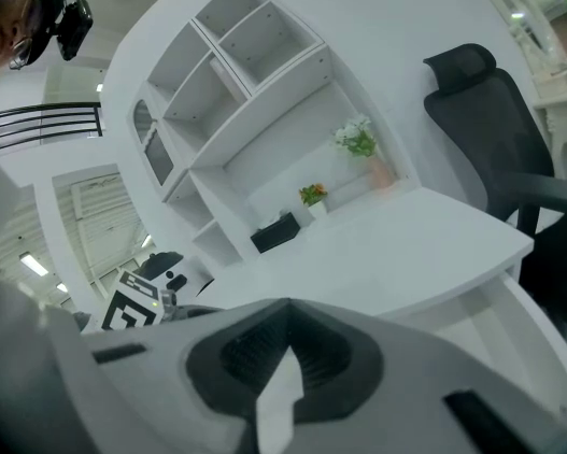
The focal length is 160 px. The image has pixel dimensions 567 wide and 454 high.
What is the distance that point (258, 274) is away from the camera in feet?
1.75

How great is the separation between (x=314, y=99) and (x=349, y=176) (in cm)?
37.4

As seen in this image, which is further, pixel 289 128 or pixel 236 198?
pixel 236 198

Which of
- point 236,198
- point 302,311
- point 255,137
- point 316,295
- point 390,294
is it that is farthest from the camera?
point 236,198

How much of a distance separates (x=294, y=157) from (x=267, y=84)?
0.34m

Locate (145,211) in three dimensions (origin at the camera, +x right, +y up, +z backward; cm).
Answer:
(-133.4, 13.9, -131.8)

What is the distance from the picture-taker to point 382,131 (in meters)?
0.41

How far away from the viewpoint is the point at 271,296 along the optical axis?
35.5 centimetres

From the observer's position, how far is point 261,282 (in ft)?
1.51

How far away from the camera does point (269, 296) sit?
0.36m

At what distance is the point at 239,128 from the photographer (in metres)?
0.57

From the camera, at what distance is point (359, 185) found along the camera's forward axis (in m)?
0.63

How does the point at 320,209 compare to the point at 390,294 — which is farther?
the point at 320,209

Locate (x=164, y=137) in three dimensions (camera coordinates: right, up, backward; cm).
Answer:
(-56.3, 41.0, -60.5)

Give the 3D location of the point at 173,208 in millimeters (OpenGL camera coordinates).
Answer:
(-590, 97, -785)

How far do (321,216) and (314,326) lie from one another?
0.62 metres

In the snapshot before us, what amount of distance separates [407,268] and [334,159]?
584 millimetres

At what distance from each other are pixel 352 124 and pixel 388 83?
332 millimetres

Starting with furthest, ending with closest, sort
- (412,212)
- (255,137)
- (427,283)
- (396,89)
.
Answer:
1. (255,137)
2. (396,89)
3. (412,212)
4. (427,283)

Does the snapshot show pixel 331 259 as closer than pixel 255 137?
Yes

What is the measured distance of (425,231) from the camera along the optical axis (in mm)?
223

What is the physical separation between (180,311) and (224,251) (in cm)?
76.4

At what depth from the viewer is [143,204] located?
1296 mm
